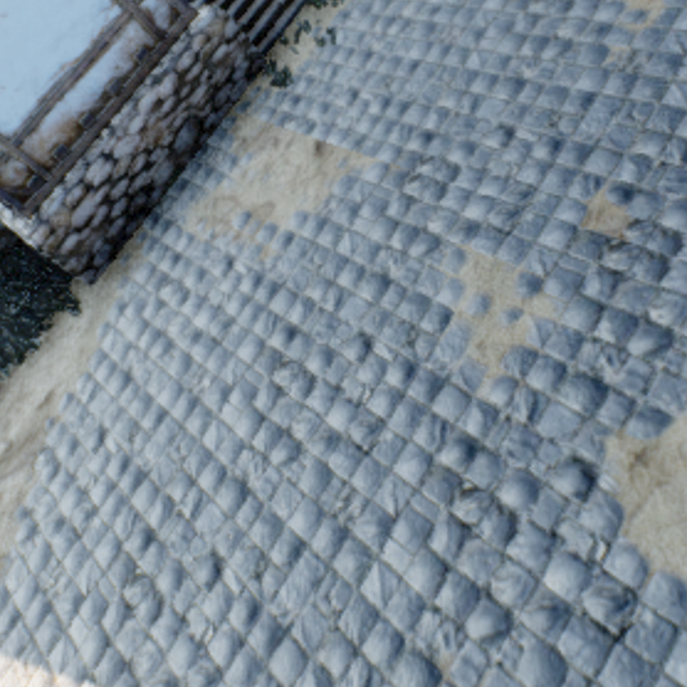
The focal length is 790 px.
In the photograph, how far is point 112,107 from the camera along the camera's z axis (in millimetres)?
8283

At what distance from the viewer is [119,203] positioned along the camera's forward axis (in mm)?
8609

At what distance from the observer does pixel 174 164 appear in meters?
8.85

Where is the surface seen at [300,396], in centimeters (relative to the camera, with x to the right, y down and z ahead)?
(-37, 36, 666)

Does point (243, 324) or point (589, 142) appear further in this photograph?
point (243, 324)

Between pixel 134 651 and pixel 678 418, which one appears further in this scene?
pixel 134 651

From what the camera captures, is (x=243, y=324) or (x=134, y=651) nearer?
(x=134, y=651)

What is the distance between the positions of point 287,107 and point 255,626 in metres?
5.15

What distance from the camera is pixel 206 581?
6.38 metres

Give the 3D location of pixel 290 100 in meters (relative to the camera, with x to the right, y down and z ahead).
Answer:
(-0.61, -2.76, 8.52)

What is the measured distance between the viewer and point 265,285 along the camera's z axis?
7425 millimetres

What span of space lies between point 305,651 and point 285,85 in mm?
5705

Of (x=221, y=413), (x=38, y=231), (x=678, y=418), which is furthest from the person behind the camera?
(x=38, y=231)

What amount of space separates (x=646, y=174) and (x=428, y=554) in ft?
10.2

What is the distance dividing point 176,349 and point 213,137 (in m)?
2.78

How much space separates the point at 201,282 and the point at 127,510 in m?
2.18

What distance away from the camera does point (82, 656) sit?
6.69 m

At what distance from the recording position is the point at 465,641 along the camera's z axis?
5244 millimetres

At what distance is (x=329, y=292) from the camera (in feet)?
22.9

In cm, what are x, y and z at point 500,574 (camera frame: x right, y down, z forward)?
(93, 132, 529)

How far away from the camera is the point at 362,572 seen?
18.9 feet

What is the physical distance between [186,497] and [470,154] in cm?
375

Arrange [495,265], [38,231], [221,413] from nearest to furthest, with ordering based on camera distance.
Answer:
[495,265], [221,413], [38,231]
